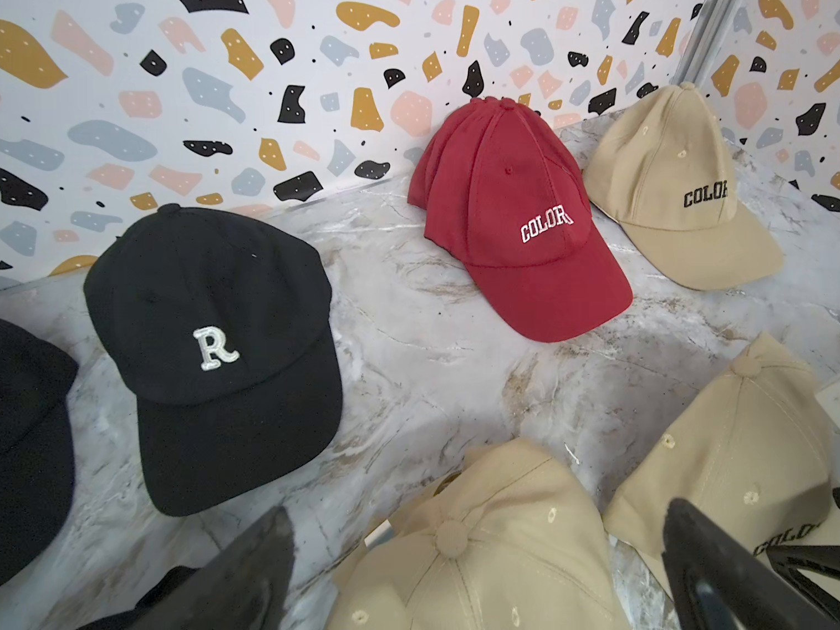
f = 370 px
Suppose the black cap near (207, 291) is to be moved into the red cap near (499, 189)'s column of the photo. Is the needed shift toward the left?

no

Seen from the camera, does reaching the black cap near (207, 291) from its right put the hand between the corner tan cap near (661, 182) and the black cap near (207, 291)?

yes

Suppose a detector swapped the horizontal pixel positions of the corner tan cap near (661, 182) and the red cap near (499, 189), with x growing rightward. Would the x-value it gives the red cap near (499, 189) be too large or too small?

too large

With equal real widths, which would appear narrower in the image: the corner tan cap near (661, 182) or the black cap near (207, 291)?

the corner tan cap

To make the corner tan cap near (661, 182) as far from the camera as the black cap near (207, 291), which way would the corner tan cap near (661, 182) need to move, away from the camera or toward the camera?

toward the camera

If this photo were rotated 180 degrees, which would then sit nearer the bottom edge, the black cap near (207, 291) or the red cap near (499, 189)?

the red cap

